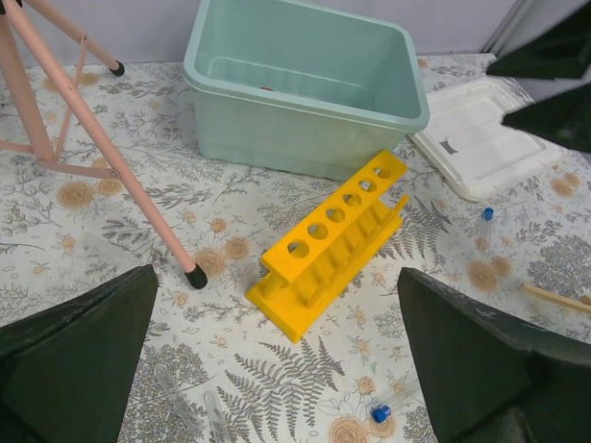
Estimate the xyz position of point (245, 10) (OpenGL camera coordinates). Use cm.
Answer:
(-7.0, 29.2, -56.7)

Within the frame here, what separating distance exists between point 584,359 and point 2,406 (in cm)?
9.7

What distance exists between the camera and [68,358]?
0.285ft

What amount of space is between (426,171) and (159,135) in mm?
405

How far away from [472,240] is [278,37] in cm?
40.5

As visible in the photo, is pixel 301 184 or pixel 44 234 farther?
pixel 301 184

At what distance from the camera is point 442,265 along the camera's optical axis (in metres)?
0.559

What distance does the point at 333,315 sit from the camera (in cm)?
48.0

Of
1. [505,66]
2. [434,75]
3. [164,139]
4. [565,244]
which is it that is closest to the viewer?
[505,66]

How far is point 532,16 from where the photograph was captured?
85.0cm

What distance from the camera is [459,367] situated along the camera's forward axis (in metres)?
0.100

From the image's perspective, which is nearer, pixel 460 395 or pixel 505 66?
pixel 460 395

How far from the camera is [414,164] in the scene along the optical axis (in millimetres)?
656

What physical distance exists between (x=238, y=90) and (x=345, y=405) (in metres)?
0.348

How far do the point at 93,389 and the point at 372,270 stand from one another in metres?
0.453

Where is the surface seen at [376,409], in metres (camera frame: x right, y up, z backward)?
(0.083, -0.194, -0.425)

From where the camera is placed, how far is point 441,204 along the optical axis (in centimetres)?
62.1

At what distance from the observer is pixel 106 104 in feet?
1.885

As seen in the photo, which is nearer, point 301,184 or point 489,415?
point 489,415

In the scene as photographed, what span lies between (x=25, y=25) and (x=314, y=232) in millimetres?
309

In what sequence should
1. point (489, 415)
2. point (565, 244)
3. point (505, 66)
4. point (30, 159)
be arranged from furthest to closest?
point (565, 244) > point (30, 159) > point (505, 66) > point (489, 415)

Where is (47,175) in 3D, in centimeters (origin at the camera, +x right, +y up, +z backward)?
(-30.2, 5.6, -49.0)

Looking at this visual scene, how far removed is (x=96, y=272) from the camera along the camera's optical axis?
43.9 cm
